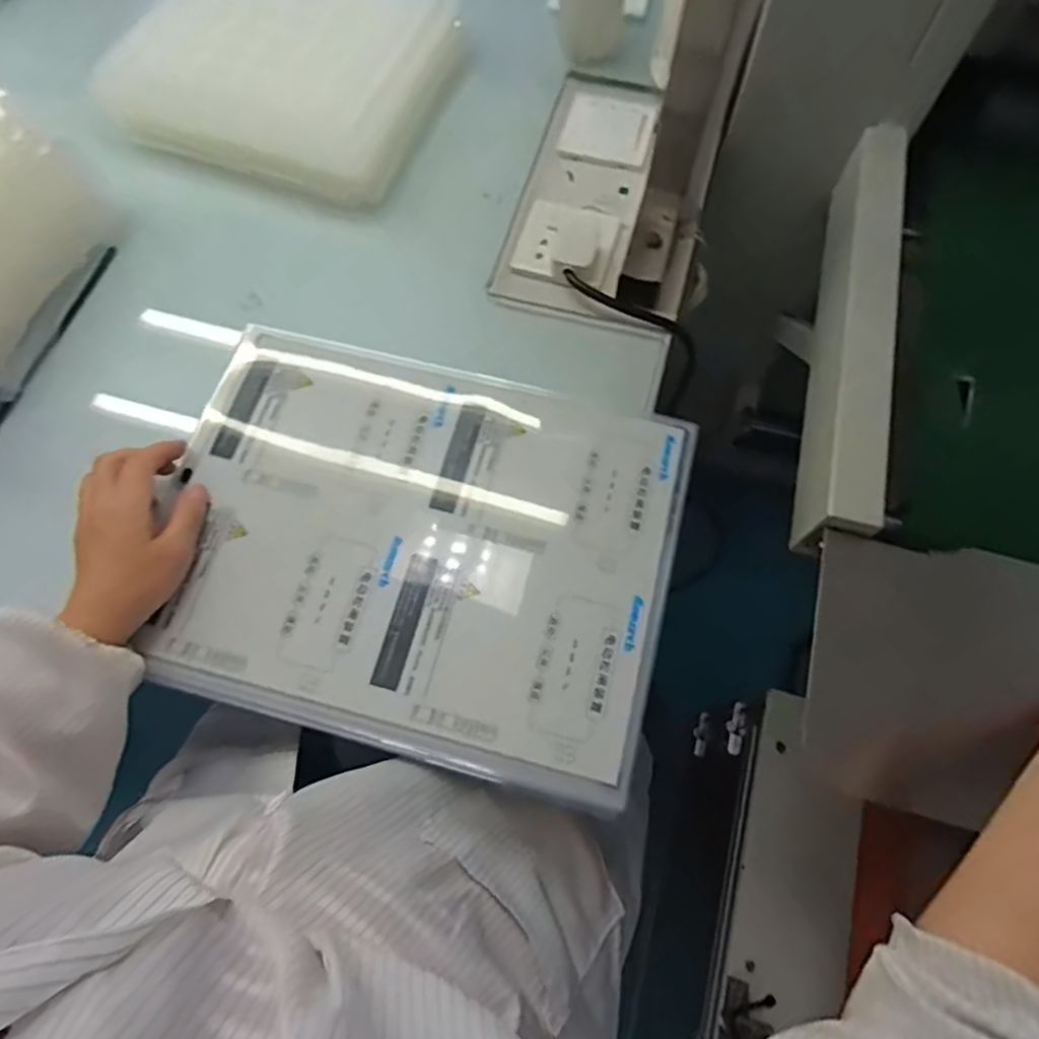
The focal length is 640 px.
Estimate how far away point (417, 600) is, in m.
0.472
